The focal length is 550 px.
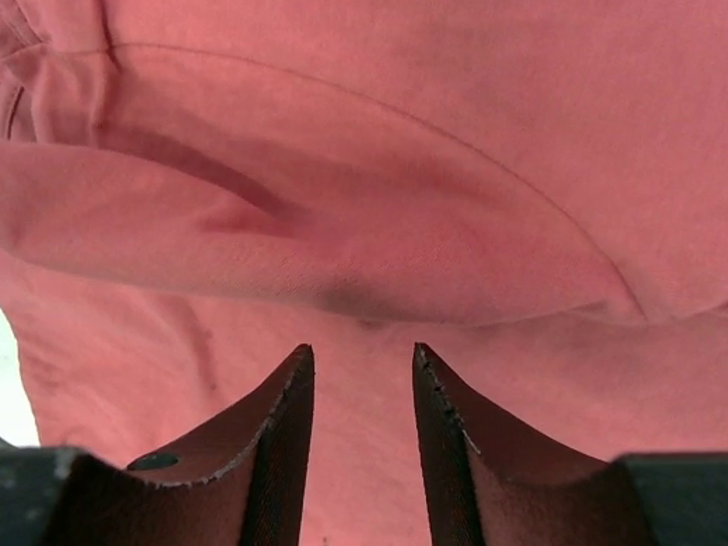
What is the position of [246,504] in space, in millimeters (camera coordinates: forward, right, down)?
(63, -13, 27)

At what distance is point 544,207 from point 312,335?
93 millimetres

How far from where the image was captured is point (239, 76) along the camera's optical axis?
16.4 centimetres

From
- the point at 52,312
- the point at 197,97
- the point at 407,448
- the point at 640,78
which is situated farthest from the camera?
the point at 52,312

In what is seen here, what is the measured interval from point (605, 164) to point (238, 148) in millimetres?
108

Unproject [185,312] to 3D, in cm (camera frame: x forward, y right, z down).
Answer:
(21.7, -7.0, 1.5)

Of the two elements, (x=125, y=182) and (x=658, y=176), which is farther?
(x=125, y=182)

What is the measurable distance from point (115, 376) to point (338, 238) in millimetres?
149

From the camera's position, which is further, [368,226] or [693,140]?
[368,226]

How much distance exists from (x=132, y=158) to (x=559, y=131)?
0.12m

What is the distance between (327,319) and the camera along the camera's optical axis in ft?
0.63

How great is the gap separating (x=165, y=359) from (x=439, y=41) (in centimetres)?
17.0

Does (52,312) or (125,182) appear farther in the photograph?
(52,312)

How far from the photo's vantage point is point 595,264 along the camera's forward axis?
0.467 feet

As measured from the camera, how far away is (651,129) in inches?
5.13

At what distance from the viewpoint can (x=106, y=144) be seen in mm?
185

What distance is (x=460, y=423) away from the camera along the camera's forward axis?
91 mm

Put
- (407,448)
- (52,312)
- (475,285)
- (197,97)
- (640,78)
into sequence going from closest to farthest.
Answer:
(640,78) < (475,285) < (197,97) < (407,448) < (52,312)

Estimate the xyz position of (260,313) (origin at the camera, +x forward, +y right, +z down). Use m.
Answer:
(0.200, -0.038, 0.015)

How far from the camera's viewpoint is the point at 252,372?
21.6 centimetres

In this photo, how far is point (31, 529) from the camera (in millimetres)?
31

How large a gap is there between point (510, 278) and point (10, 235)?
0.14m

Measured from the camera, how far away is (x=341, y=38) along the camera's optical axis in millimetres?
149
